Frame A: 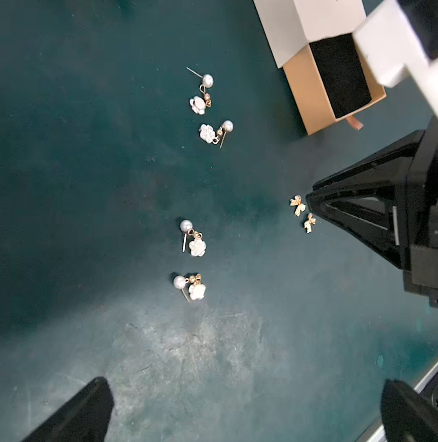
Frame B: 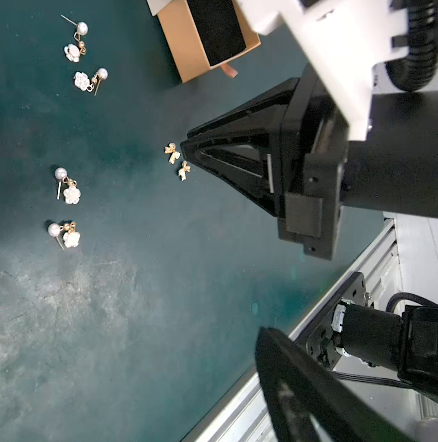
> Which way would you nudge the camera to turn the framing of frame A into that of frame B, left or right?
Right.
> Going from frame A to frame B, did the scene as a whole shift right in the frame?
No.
